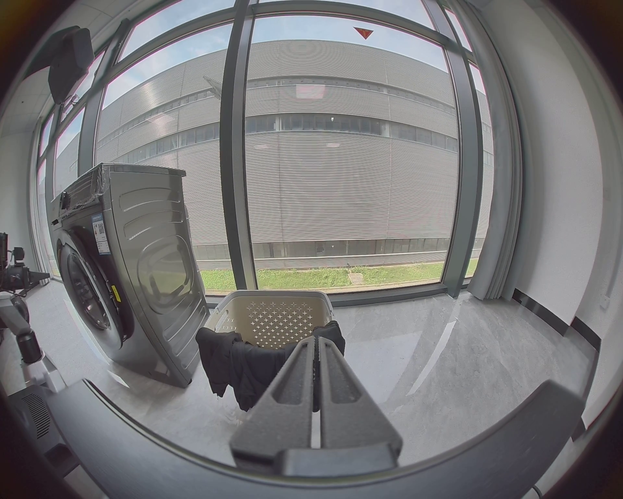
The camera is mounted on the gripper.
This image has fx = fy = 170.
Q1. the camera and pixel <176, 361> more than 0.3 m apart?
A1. yes

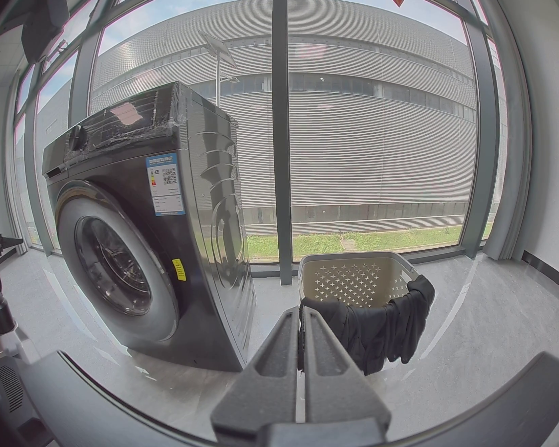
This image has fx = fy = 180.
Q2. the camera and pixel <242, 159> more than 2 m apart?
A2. no

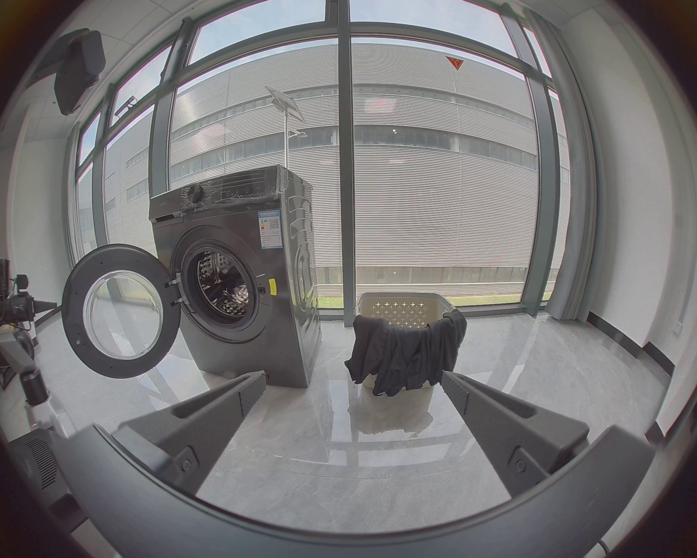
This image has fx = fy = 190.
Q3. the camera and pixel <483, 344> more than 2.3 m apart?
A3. no

